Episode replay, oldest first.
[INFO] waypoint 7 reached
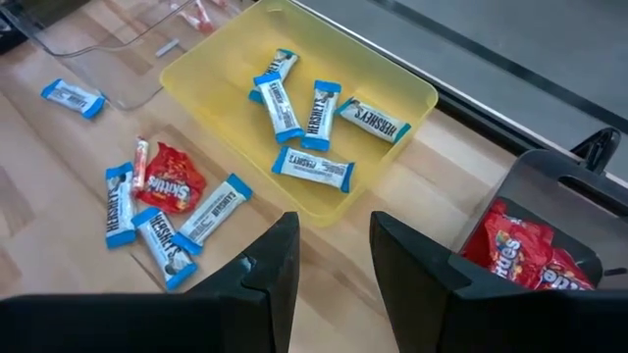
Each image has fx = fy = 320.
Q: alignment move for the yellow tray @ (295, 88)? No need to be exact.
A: left 32 mm; up 13 mm
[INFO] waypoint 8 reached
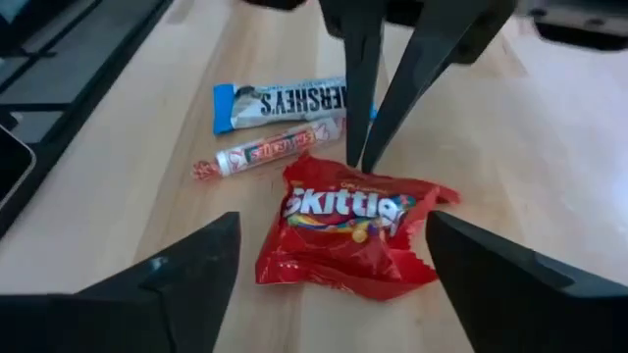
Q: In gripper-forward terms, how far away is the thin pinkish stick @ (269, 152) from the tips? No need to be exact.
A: roughly 54 mm
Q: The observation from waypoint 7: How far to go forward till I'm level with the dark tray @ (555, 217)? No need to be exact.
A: roughly 193 mm
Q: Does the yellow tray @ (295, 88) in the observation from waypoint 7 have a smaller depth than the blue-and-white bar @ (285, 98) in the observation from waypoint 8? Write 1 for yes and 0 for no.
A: 0
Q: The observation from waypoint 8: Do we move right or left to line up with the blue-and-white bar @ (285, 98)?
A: left
